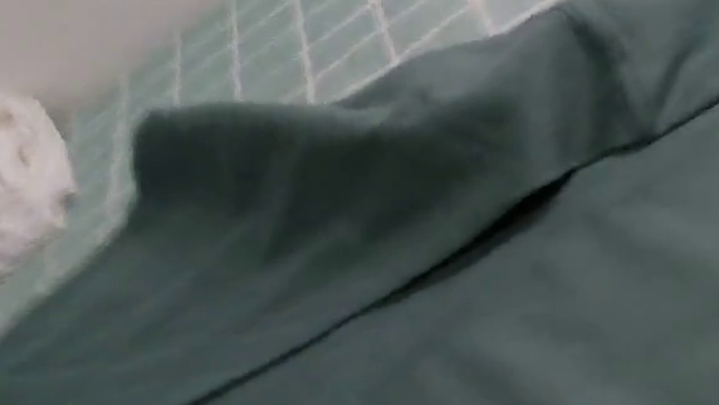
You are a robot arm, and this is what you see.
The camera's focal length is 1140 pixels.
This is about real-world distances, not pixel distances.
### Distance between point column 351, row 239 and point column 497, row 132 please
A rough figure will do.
8 cm

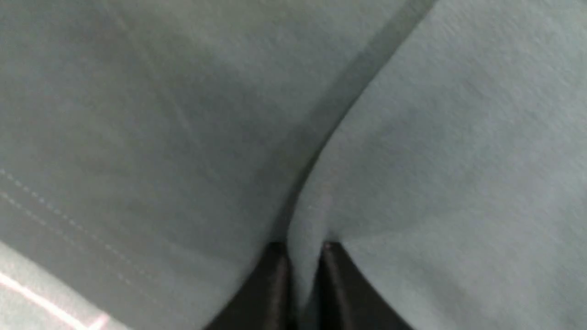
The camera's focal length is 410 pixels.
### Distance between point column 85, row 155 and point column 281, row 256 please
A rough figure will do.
5 cm

